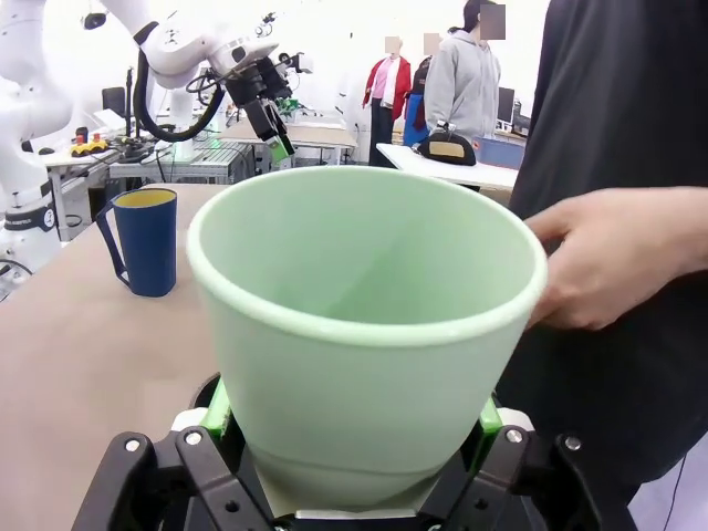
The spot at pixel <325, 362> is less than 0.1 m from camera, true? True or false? True.
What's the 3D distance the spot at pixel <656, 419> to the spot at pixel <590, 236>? About 17.7 cm, straight-line.
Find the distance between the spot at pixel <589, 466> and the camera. It's roughly 7.8 cm from the lens.
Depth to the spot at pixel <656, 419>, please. Around 24.1 cm.
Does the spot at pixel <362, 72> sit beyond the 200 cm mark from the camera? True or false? True.
